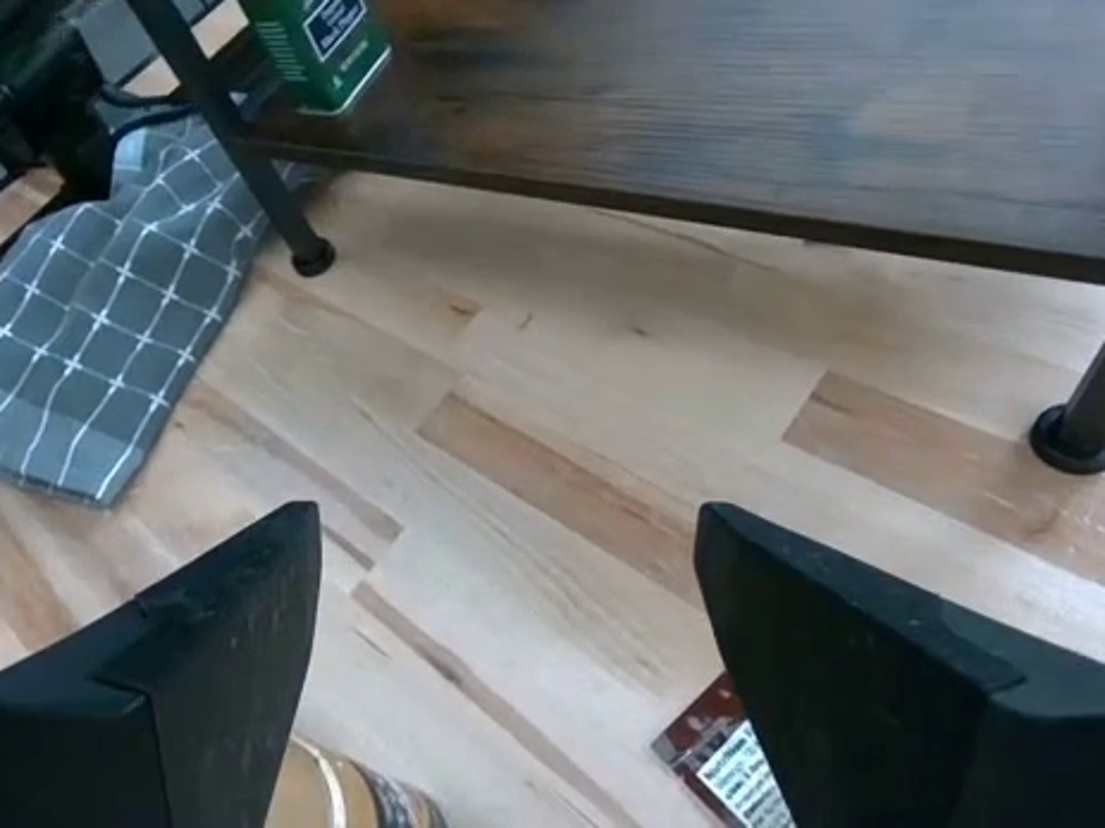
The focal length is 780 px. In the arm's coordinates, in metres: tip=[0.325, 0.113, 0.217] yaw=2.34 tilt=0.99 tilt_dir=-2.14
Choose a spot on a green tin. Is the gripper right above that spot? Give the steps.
Green tin: pixel (301, 39)
Spot straight below the gripper: (674, 779)
Gap right in the image ~ -0.107 m
Gap up in the image ~ 0.302 m
Image right, in the arm's axes = (cos(yaw), sin(yaw)) = (cos(2.34), sin(2.34)) = (-0.696, 0.718)
Image up, in the arm's axes = (-sin(yaw), cos(yaw)) = (-0.718, -0.696)
Move = gap right * image right + gap up * image up = -0.107 * (-0.696, 0.718) + 0.302 * (-0.718, -0.696) = (-0.142, -0.287) m
New position = tip + move = (0.325, 0.113) + (-0.142, -0.287) = (0.183, -0.174) m
Length of the move = sqrt((-0.142)**2 + (-0.287)**2) = 0.320 m
Lined up (within 0.02 m)? 0.320 >= 0.02, so no
